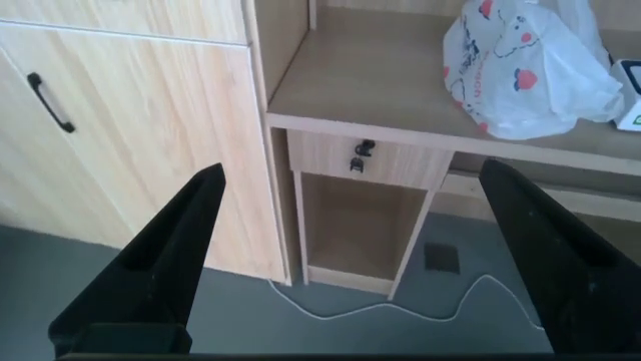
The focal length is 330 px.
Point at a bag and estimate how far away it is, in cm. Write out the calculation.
Pixel: (531, 70)
Endpoints: (444, 70), (610, 70)
Apparent size = 610 - 444 = 166 px
Real size ≈ 22.3 cm
Depth = focal length * real size / apparent size = 330 * 22.3 / 166 = 44.3 cm
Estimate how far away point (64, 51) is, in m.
0.505
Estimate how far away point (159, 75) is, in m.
0.503
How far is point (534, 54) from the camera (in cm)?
39.7
